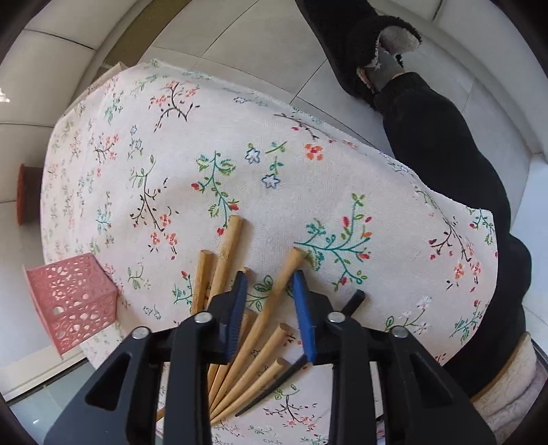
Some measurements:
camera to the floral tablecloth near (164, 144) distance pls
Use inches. 5.4 inches
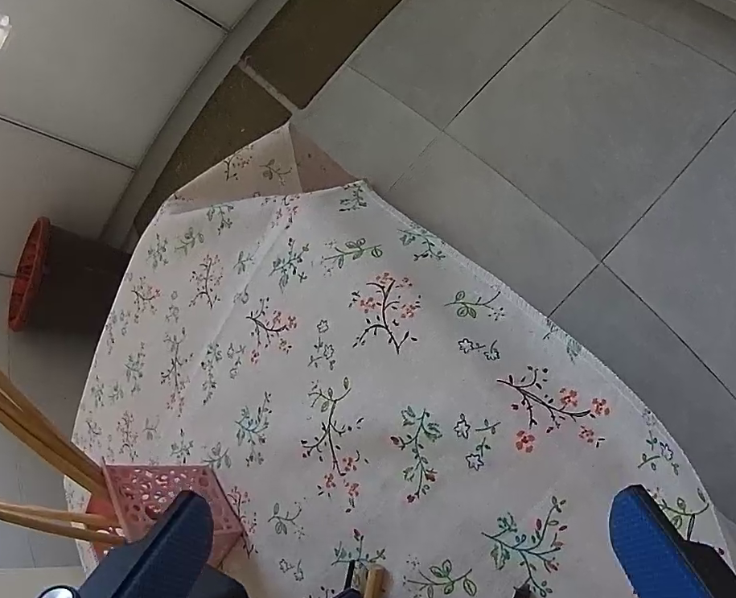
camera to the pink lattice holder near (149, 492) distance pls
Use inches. 12.3 inches
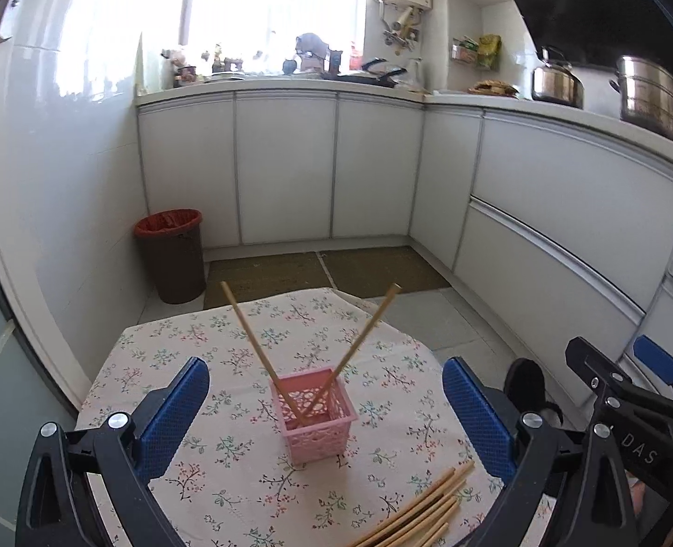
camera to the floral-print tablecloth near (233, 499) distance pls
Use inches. 9.5 inches
